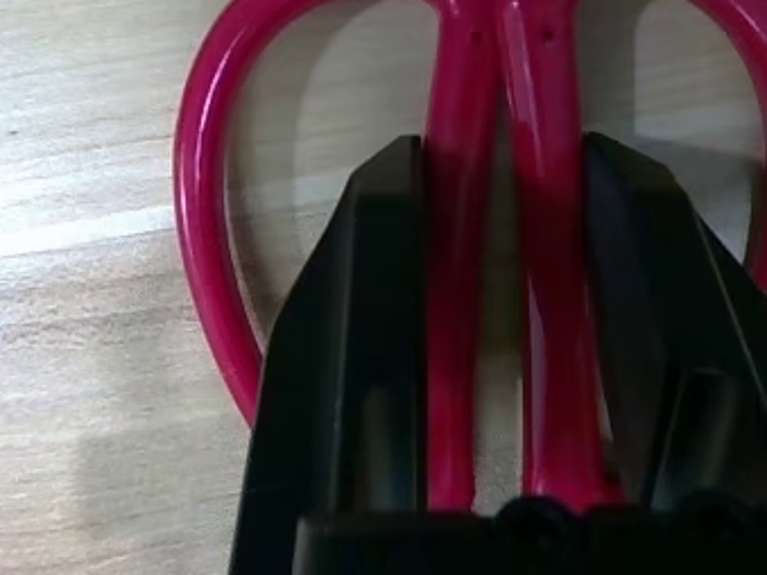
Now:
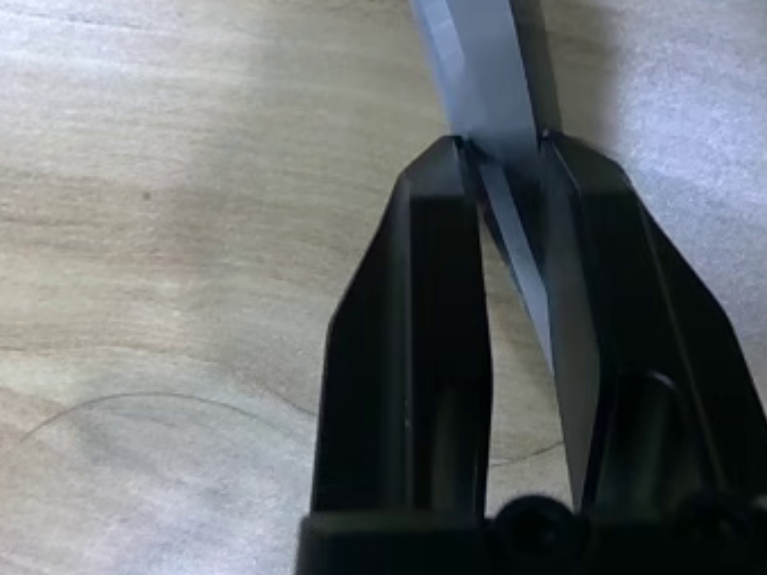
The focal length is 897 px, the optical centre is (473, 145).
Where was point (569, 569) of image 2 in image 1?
on the gripper
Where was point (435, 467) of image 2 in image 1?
on the gripper
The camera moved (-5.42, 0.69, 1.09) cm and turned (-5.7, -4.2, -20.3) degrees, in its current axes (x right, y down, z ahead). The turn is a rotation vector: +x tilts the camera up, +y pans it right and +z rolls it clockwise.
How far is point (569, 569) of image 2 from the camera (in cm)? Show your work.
In image 1: it moves with the camera, so can't triangulate
Estimated depth: about 6.3 cm
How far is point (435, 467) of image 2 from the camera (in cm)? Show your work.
In image 1: it moves with the camera, so can't triangulate
Estimated depth: about 8.1 cm
